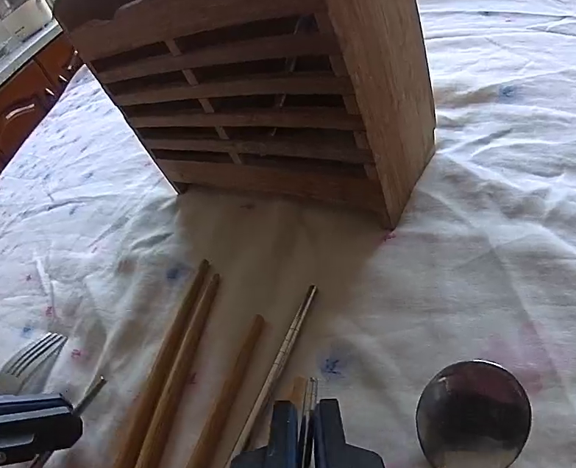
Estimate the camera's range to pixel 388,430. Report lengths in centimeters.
The camera is 13.0 centimeters from pixel 388,430.
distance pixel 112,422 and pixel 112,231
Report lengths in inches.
Around 5.1 inches.
